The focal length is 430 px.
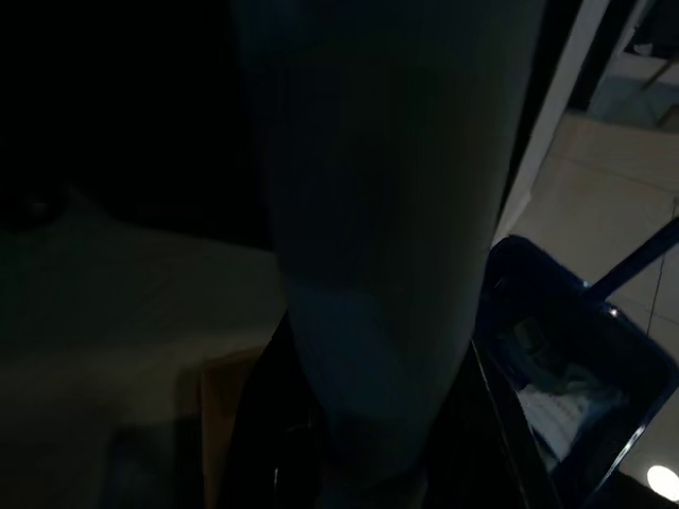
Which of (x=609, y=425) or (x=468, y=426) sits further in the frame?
(x=609, y=425)

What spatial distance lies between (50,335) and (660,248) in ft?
3.50

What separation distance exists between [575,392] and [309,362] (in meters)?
0.62

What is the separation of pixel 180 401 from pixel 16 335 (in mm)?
391

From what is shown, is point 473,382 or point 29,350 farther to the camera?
point 29,350

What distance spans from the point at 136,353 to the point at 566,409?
0.77 meters

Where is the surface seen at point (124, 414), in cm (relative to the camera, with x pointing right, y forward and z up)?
(-40.5, 80.5, -30.2)

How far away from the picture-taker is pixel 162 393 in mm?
824

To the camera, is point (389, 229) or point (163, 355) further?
point (163, 355)

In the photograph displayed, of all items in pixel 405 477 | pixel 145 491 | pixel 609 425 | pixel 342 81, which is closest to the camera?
pixel 342 81

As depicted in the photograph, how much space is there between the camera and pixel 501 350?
0.64 meters

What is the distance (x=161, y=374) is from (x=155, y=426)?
97 mm

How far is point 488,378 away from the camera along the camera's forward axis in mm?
67

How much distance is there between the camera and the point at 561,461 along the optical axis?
52.3 centimetres

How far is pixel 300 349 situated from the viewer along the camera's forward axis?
0.06 m

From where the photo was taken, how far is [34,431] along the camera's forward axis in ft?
2.60

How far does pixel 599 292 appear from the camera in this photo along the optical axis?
543 mm

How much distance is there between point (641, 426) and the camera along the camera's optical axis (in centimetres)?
49.8

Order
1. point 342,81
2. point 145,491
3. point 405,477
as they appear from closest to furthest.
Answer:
point 342,81 → point 405,477 → point 145,491

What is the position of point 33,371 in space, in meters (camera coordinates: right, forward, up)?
(-0.603, 0.844, -0.234)

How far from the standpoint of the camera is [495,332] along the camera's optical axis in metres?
0.65

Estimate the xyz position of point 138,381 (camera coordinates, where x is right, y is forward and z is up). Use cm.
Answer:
(-39.3, 83.7, -25.0)

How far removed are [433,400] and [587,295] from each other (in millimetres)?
578
